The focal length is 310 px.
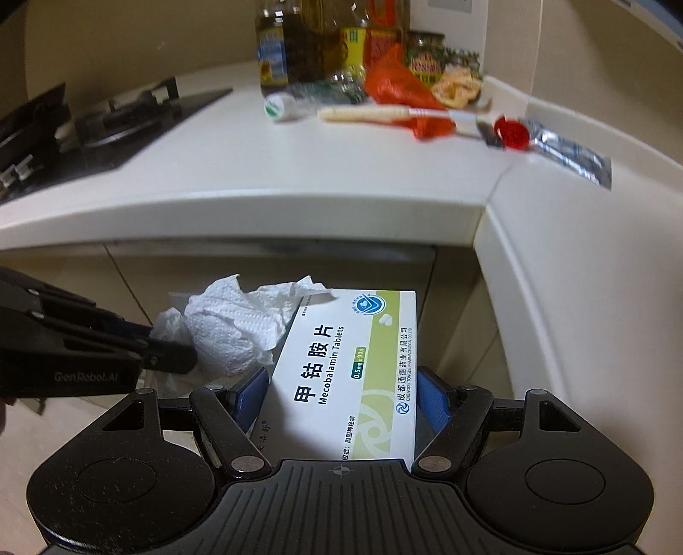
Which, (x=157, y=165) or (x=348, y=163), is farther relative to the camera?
(x=157, y=165)

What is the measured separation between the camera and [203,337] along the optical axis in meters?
0.178

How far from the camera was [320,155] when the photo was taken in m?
0.260

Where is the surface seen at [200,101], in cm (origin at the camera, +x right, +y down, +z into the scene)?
(-26.6, -37.6, 50.0)

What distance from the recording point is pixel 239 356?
170mm

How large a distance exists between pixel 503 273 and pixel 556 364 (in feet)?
0.233

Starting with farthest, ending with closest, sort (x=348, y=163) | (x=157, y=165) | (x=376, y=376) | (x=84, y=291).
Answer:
(x=84, y=291) → (x=157, y=165) → (x=348, y=163) → (x=376, y=376)

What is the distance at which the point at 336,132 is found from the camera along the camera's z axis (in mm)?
305

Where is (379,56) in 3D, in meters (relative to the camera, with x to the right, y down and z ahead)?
(0.070, -0.390, 0.418)

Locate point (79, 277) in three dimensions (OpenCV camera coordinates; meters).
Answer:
(-0.346, -0.023, 0.329)

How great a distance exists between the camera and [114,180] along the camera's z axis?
0.271 meters

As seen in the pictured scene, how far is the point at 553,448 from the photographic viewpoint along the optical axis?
5.4cm

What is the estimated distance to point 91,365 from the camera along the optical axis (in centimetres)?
9.6

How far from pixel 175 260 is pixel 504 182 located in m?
0.318

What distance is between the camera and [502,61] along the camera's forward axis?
356 millimetres

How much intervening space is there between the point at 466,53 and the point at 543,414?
546 mm

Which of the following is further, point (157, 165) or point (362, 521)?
point (157, 165)

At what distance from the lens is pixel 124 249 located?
0.956ft

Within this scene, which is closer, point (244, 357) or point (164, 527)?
point (164, 527)

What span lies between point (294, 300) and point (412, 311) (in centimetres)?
6.3

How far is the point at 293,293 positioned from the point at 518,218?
156 mm

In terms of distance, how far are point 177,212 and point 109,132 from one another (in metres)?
0.389

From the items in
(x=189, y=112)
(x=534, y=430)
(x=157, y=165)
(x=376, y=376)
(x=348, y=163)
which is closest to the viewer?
(x=534, y=430)
